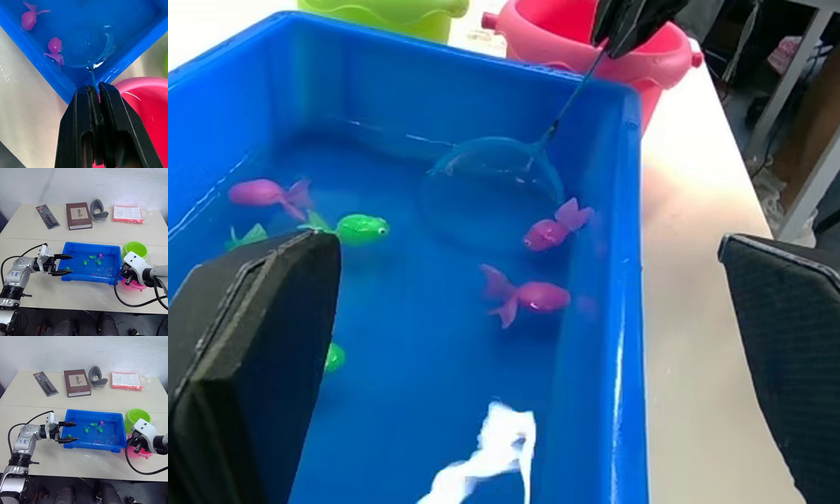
### what is distance of point (511, 20) to the camera
A) 324 mm
B) 621 mm
A

### Estimate the distance between the camera and point (513, 299).
A) 246 mm
B) 491 mm
A

### is point (530, 38) closer than 400 mm to the camera
A) Yes
B) No
A

### Which is more close to camera, point (491, 307) or point (511, 84)?
A) point (491, 307)
B) point (511, 84)
A

### Judging from the image, how far is point (579, 98) from point (511, 20)?
A) 19 mm
B) 136 mm
C) 37 mm
D) 71 mm
D

### depth from camera for point (249, 52)
A) 270 mm
B) 529 mm
A

### What is the distance between point (513, 299) and point (511, 84), measured point to point?
A) 54 mm
B) 114 mm
B

